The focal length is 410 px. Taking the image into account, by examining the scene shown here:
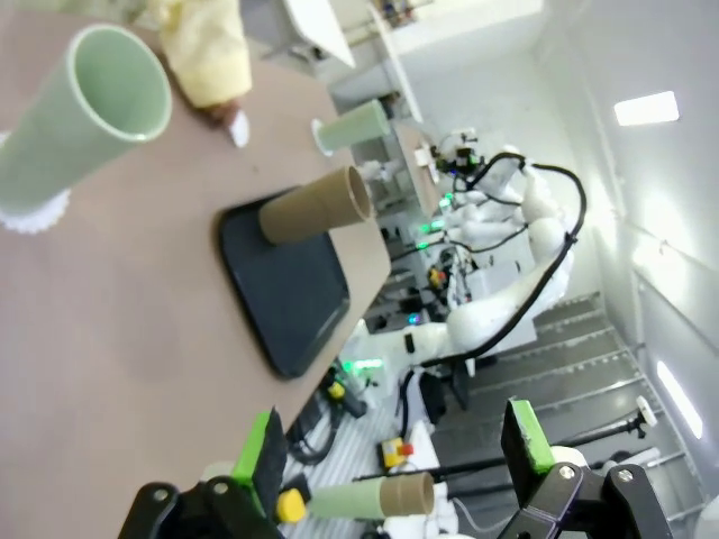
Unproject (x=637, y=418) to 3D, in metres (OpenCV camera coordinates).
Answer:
(0.552, 0.283, 0.642)

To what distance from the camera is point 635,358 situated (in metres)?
3.762

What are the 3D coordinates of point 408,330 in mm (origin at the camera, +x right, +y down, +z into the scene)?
(132, 147, 1083)

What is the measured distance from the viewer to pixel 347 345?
1.151m

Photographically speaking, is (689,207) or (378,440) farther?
(689,207)

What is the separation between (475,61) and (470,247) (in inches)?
137.71

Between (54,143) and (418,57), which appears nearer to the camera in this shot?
(54,143)

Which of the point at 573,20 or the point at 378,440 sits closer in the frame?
the point at 378,440

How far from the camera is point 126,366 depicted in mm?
331

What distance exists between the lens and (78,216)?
0.314 metres

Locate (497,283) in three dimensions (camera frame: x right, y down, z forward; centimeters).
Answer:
(91.2, 5.1, 259.8)

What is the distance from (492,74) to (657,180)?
9.081ft

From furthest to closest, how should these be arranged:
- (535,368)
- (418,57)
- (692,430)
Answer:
(535,368)
(418,57)
(692,430)

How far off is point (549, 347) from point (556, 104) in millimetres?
3194

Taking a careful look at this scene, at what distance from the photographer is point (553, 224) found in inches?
40.68

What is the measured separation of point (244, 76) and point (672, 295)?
394.7 centimetres

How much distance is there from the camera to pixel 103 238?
339 mm

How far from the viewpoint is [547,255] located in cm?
101.4

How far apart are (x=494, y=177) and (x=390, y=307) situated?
179.1 cm

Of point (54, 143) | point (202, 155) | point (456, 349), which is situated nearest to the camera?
point (54, 143)

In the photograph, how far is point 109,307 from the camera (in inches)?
12.96

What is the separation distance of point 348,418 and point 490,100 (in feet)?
16.551

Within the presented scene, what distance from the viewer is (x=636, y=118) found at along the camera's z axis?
2.840 metres
